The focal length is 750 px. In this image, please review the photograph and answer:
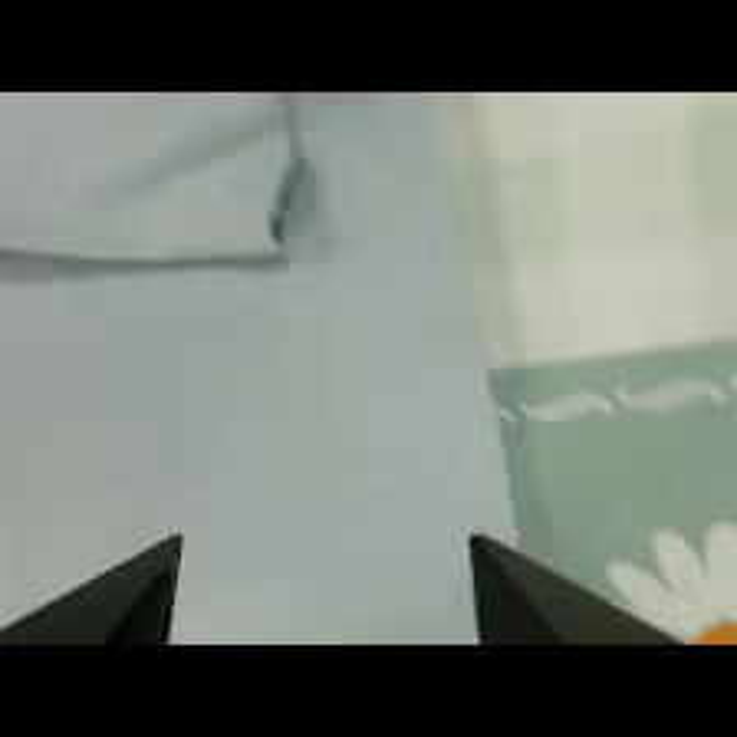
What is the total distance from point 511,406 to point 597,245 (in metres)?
0.072

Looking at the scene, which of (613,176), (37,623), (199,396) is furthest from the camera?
(199,396)

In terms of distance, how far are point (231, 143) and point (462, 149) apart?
0.326 feet

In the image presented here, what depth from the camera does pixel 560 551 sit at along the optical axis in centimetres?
32.1

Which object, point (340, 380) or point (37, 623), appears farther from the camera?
point (340, 380)

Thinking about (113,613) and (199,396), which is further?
(199,396)

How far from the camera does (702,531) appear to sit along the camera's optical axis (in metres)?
0.293

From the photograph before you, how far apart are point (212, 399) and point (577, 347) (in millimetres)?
175

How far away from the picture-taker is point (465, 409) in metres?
0.321

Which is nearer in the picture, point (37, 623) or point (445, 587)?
point (37, 623)

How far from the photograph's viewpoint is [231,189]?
32.9 cm

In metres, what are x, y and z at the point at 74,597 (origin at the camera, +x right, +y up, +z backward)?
(-0.049, -0.038, -0.151)

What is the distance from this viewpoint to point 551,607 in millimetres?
149

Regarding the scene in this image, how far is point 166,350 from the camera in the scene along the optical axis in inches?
14.83

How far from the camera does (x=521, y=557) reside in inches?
7.04

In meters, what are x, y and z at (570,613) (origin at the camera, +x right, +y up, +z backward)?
(0.048, -0.039, -0.145)

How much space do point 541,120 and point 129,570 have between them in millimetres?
211

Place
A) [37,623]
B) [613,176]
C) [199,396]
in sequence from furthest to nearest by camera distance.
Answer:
[199,396]
[613,176]
[37,623]

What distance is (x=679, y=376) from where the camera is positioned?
27.9 cm

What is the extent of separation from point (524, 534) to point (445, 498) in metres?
0.037

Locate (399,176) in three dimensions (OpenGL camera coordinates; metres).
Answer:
(0.031, 0.092, -0.298)

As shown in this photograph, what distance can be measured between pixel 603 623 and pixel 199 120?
267 millimetres

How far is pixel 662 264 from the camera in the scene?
0.270m
